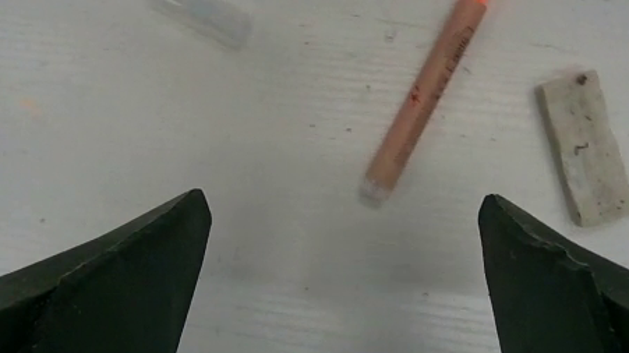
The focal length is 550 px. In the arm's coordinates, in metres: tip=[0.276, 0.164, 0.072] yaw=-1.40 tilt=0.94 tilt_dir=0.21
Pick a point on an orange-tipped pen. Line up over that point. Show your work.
Orange-tipped pen: at (434, 92)
Spot straight below the gripper: (355, 199)
Error right in the picture ≈ 0.029 m
Error up in the picture ≈ 0.040 m
Picture right, in the arm's axes = (cos(yaw), sin(yaw)) = (cos(-1.40), sin(-1.40)) = (0.170, -0.985)
Picture up, in the arm's axes = (-sin(yaw), cos(yaw)) = (0.985, 0.170)
Move = error right * picture right + error up * picture up = 0.029 * (0.170, -0.985) + 0.040 * (0.985, 0.170) = (0.044, -0.022) m
Target = tip + move = (0.276, 0.164) + (0.044, -0.022) = (0.320, 0.142) m
Distance to move = sqrt(0.044^2 + (-0.022)^2) = 0.049 m
Lined up to begin with (within 0.02 m)? 0.049 >= 0.02, so no
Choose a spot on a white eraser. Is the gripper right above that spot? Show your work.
White eraser: at (587, 147)
Spot straight below the gripper: (355, 199)
Error right in the picture ≈ 0.083 m
Error up in the picture ≈ 0.020 m
Picture right, in the arm's axes = (cos(yaw), sin(yaw)) = (cos(-1.40), sin(-1.40)) = (0.170, -0.985)
Picture up, in the arm's axes = (-sin(yaw), cos(yaw)) = (0.985, 0.170)
Move = error right * picture right + error up * picture up = 0.083 * (0.170, -0.985) + 0.020 * (0.985, 0.170) = (0.034, -0.078) m
Target = tip + move = (0.276, 0.164) + (0.034, -0.078) = (0.310, 0.086) m
Distance to move = sqrt(0.034^2 + (-0.078)^2) = 0.085 m
Lined up (within 0.02 m)? 0.085 >= 0.02, so no
